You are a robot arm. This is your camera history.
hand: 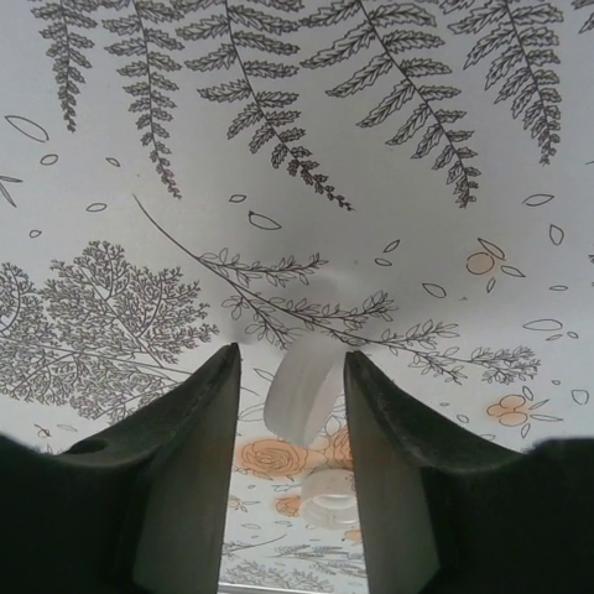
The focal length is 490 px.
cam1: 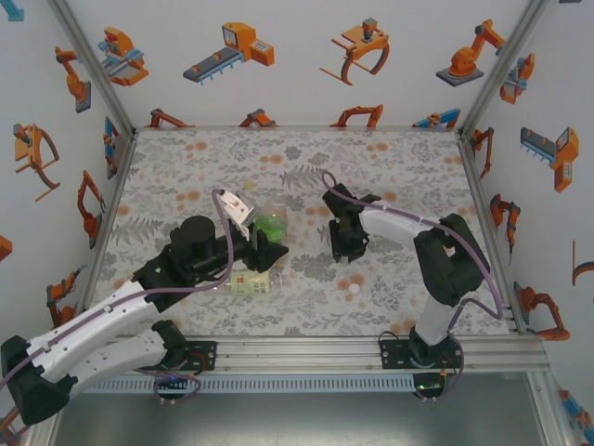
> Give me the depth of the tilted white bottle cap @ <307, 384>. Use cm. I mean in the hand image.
Approx. 14.7 cm.
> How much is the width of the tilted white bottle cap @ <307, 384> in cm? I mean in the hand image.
Approx. 2.1 cm.
